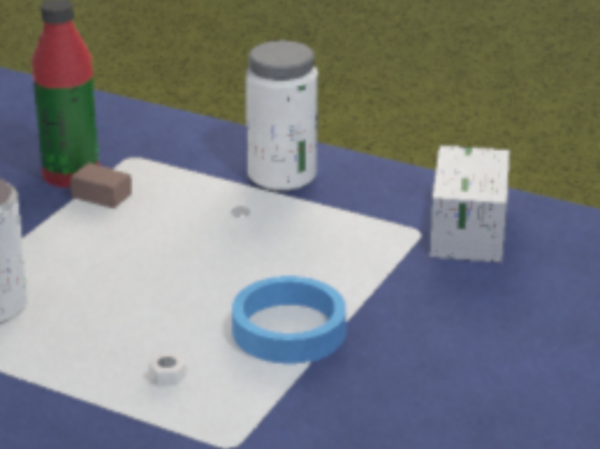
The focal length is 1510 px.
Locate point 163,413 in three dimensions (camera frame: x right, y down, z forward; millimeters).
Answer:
(-105, 145, 1165)

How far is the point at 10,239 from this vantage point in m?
1.237

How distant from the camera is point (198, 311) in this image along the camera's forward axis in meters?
1.286

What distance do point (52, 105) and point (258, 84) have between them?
0.648 ft

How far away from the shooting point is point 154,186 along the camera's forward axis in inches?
57.97

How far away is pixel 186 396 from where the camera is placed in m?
1.183

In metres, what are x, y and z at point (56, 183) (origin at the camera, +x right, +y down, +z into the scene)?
(-0.238, -0.040, 1.471)

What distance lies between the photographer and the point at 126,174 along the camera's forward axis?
1441mm

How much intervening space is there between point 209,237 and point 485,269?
0.827 ft

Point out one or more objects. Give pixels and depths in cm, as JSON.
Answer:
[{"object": "block", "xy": [100, 186], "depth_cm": 142.6}, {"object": "jar", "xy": [281, 114], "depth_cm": 141.6}, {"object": "box", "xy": [469, 204], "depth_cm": 132.9}]

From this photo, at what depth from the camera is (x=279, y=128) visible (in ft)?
4.670

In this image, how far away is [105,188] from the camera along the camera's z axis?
4.675 feet

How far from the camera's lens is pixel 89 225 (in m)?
1.408
